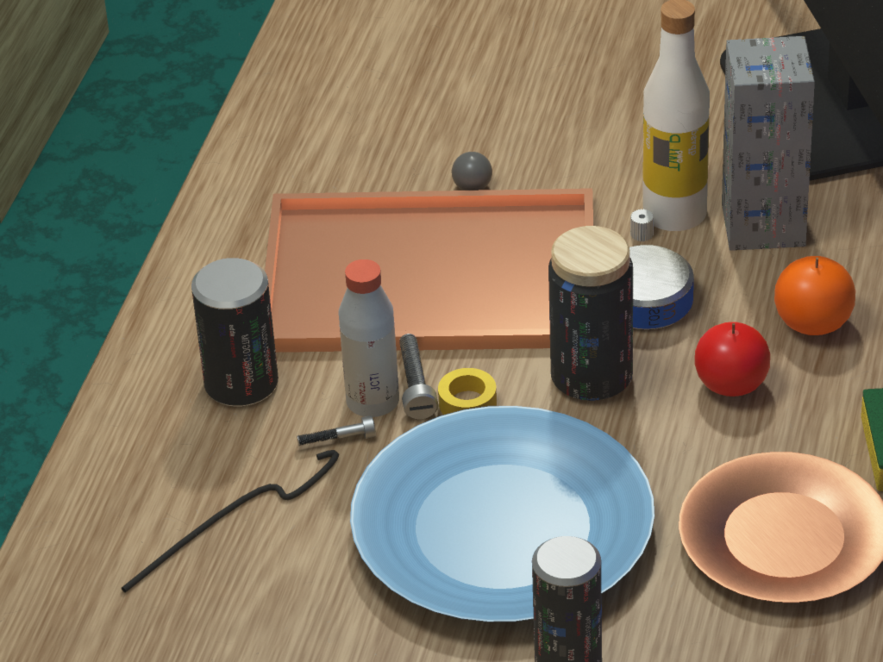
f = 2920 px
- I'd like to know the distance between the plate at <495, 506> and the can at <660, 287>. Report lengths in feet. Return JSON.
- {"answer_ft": 1}
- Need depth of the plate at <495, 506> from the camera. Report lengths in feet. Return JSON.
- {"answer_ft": 8}
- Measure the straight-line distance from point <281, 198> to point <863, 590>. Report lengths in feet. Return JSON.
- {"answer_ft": 2}
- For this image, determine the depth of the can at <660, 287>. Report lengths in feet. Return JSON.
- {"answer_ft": 9}
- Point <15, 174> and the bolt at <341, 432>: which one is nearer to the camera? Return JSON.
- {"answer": "bolt at <341, 432>"}
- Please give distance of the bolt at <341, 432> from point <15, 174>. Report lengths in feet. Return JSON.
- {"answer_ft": 6}
